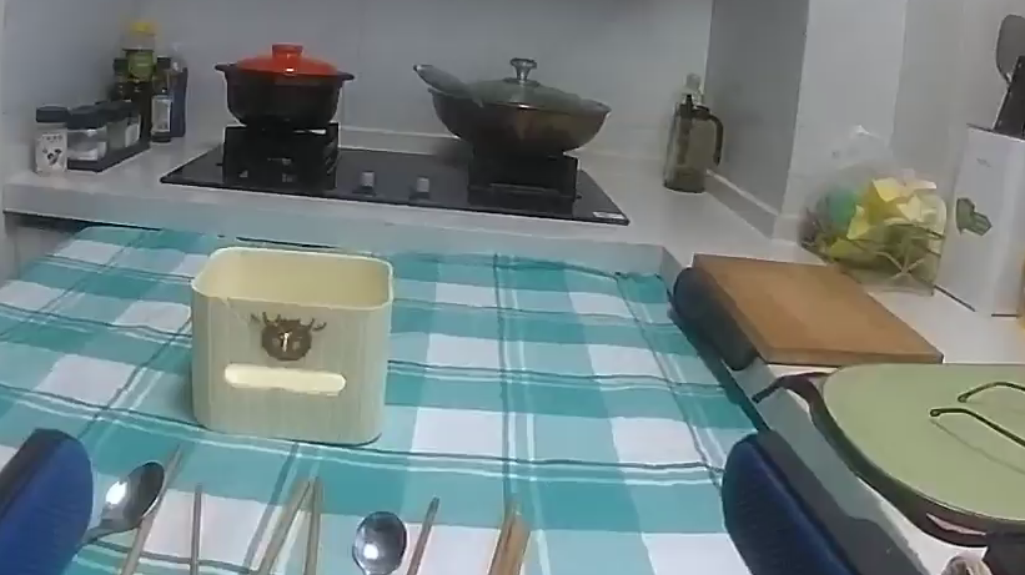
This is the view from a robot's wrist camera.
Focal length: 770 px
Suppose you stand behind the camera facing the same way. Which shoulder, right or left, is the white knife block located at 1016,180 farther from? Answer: left
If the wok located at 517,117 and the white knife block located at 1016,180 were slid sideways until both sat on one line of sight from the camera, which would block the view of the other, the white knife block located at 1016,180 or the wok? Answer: the white knife block
